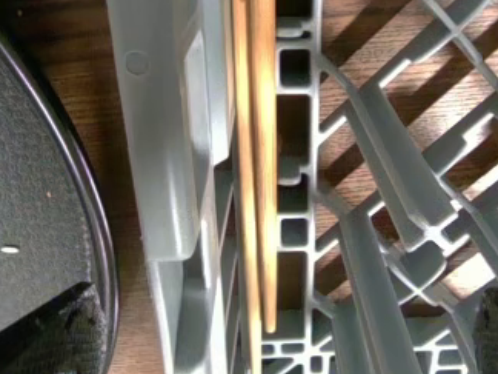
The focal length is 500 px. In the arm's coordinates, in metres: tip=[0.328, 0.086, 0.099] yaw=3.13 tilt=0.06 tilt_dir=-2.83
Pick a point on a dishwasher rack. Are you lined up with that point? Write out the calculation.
Dishwasher rack: pixel (163, 83)
Spot straight below the gripper: (269, 137)
Error right in the image ≈ -0.020 m
Error up in the image ≈ 0.044 m
Image right, in the arm's axes = (cos(yaw), sin(yaw)) = (cos(3.13), sin(3.13)) = (-1.000, 0.012)
Image up, in the arm's axes = (-sin(yaw), cos(yaw)) = (-0.012, -1.000)
Move = error right × image right + error up × image up = -0.020 × (-1.000, 0.012) + 0.044 × (-0.012, -1.000) = (0.019, -0.044) m
Goal = tip + move = (0.328, 0.086) + (0.019, -0.044) = (0.347, 0.042) m
Distance to move = √(0.019² + (-0.044)²) = 0.048 m
Lined up (within 0.02 m)? 0.048 ≥ 0.02, so no
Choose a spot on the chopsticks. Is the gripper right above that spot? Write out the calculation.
Chopsticks: pixel (252, 83)
Spot straight below the gripper: (269, 137)
Error right in the image ≈ -0.005 m
Error up in the image ≈ 0.019 m
Image right, in the arm's axes = (cos(yaw), sin(yaw)) = (cos(3.13), sin(3.13)) = (-1.000, 0.012)
Image up, in the arm's axes = (-sin(yaw), cos(yaw)) = (-0.012, -1.000)
Move = error right × image right + error up × image up = -0.005 × (-1.000, 0.012) + 0.019 × (-0.012, -1.000) = (0.005, -0.019) m
Goal = tip + move = (0.328, 0.086) + (0.005, -0.019) = (0.333, 0.067) m
Distance to move = √(0.005² + (-0.019)²) = 0.01965 m
Lined up (within 0.02 m)? 0.01965 < 0.02, so yes
